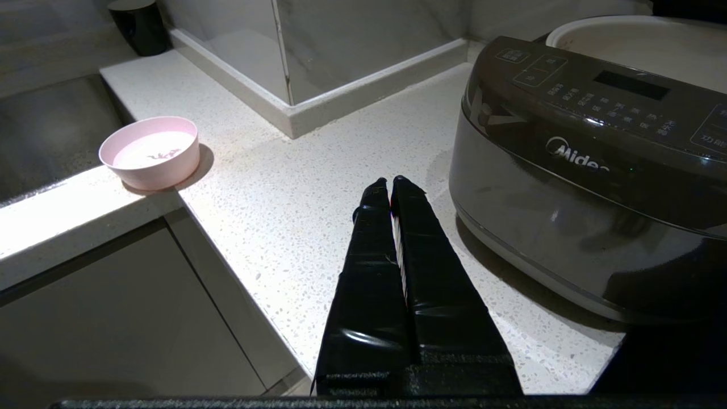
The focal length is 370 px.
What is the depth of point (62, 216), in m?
0.432
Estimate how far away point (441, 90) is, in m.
0.635
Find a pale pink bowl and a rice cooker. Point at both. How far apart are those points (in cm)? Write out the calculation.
Pale pink bowl: at (150, 151), depth: about 50.1 cm
Rice cooker: at (589, 172), depth: about 22.3 cm
Offset across the image: about 43.8 cm
Depth offset = 50.1 - 22.3 = 27.8 cm
Straight-line distance = sqrt(offset across the image^2 + depth offset^2) = sqrt(43.8^2 + 27.8^2) = 51.9 cm
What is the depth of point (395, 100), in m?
0.612
